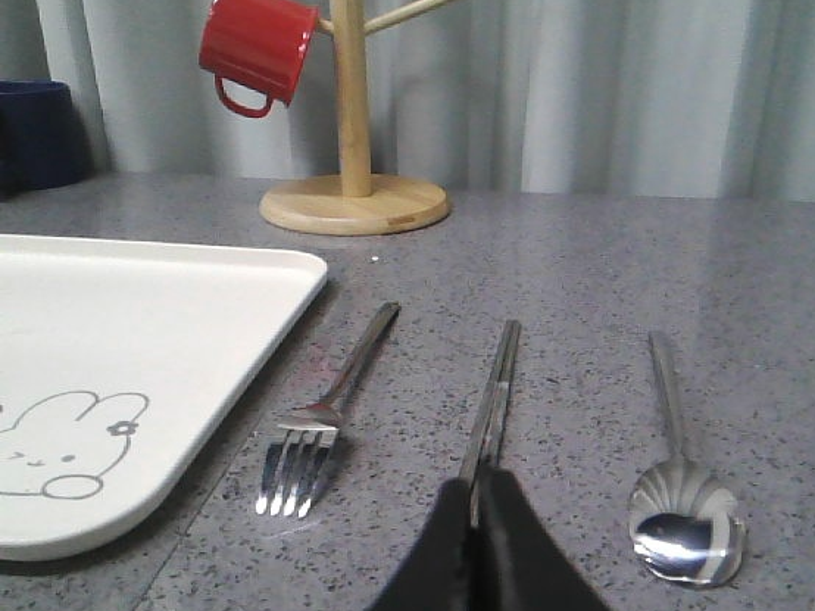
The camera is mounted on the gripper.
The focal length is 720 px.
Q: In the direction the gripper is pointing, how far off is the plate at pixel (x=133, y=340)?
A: The plate at pixel (x=133, y=340) is 24 centimeters ahead.
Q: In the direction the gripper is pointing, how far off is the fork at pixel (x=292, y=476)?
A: The fork at pixel (x=292, y=476) is 13 centimeters ahead.
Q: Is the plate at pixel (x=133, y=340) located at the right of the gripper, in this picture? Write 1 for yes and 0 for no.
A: 0
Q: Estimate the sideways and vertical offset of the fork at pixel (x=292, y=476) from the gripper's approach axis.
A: You'd move 7 centimeters left and 7 centimeters down.
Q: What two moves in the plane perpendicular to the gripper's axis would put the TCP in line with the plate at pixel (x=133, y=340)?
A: You'd move 17 centimeters left and 6 centimeters down.
